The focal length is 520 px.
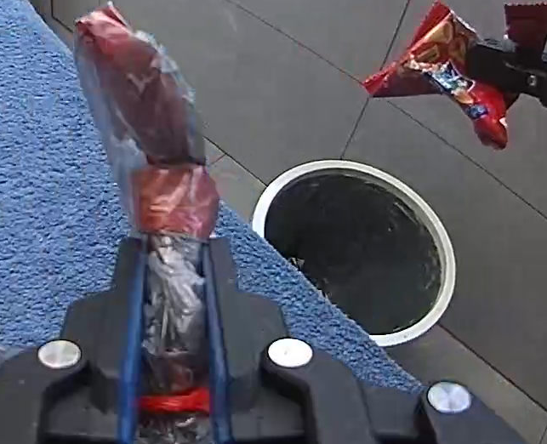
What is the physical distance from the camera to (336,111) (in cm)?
76.5

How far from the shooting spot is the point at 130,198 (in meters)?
0.114

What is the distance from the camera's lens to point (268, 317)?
0.092 meters

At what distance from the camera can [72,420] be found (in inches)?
2.62

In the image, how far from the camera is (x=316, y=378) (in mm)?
76

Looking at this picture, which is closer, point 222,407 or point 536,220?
point 222,407

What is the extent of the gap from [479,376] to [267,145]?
1.827 ft

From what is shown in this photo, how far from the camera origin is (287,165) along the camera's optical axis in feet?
2.945

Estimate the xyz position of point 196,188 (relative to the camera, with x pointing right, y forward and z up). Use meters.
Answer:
(-0.017, 0.115, 0.007)

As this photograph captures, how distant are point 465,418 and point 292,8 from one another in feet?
2.347

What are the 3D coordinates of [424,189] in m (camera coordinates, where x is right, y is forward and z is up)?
(0.222, 0.748, 0.041)

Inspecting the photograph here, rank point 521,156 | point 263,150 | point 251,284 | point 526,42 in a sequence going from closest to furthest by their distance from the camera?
point 526,42, point 251,284, point 521,156, point 263,150

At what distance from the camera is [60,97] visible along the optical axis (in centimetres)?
32.8

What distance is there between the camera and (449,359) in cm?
84.6

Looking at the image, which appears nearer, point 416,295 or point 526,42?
point 526,42

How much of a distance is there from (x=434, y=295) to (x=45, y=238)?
18.27 inches

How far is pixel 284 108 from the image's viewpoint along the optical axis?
32.58 inches

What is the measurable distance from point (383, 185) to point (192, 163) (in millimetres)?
572

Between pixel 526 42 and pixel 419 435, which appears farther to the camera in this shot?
pixel 526 42

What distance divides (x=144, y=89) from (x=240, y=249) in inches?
7.62

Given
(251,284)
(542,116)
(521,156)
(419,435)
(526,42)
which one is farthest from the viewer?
(521,156)

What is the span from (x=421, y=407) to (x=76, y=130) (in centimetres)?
29.8

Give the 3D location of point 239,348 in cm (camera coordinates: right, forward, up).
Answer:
(-0.5, 8.2, -2.0)
